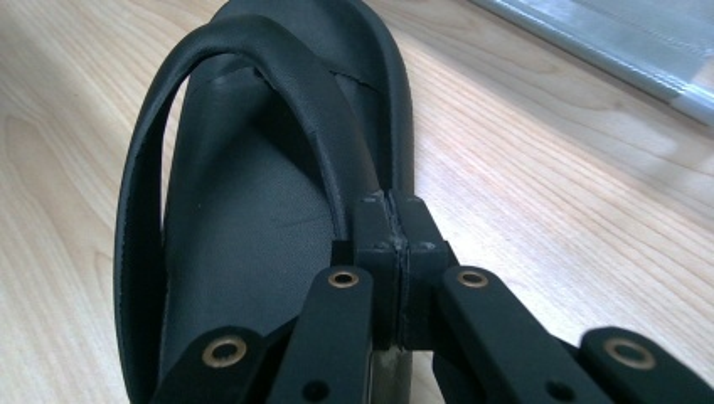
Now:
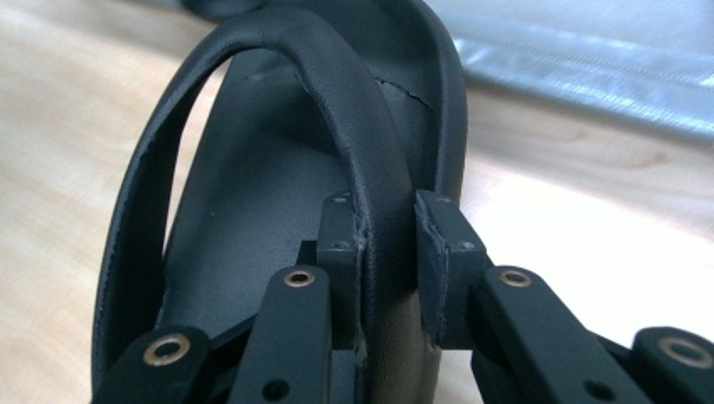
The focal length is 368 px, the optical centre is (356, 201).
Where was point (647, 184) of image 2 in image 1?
[595, 125]
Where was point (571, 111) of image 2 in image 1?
[553, 47]
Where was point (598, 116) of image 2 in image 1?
[577, 57]
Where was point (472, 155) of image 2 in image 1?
[443, 65]
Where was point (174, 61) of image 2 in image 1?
out of view
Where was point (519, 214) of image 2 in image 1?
[464, 124]
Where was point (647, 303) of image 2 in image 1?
[546, 224]
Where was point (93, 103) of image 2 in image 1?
out of view
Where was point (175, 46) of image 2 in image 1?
out of view
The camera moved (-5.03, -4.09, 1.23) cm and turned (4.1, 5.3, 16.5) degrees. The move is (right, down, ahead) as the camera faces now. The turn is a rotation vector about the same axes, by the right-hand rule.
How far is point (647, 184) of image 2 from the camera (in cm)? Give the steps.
Same point in image 1: (595, 125)
Lens distortion: small
With the camera's turn undone = (595, 125) rotated by (-4.1, -5.3, -16.5) degrees = (521, 99)
Shift in x = 521 - 647 = -126 px
Pixels from centre = 521 - 356 = 165 px
Depth = (focal length * move right - pixels from centre * move ahead) / shift = (368 * (-5.03) - 165 * 1.23) / (-126) = (-1851.04 - 202.95) / (-126) = -2053.99 / (-126) = 16.3 cm
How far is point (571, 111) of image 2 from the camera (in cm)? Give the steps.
Same point in image 1: (553, 47)
Lens distortion: small
With the camera's turn undone = (553, 47) rotated by (-4.1, -5.3, -16.5) degrees = (463, 41)
Shift in x = 463 - 571 = -108 px
Pixels from centre = 463 - 356 = 107 px
Depth = (focal length * move right - pixels from centre * move ahead) / shift = (368 * (-5.03) - 107 * 1.23) / (-108) = (-1851.04 - 131.61) / (-108) = -1982.65 / (-108) = 18.4 cm
